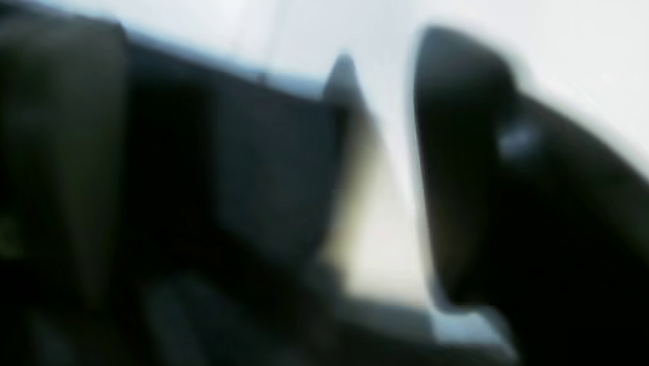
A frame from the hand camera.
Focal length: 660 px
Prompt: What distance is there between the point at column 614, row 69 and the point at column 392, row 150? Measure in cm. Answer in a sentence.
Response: I get 6.3 cm.

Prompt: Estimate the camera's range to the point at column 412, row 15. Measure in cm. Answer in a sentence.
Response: Its depth is about 14.9 cm.

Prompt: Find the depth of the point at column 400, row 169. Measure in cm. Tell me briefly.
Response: 14.2 cm or so.

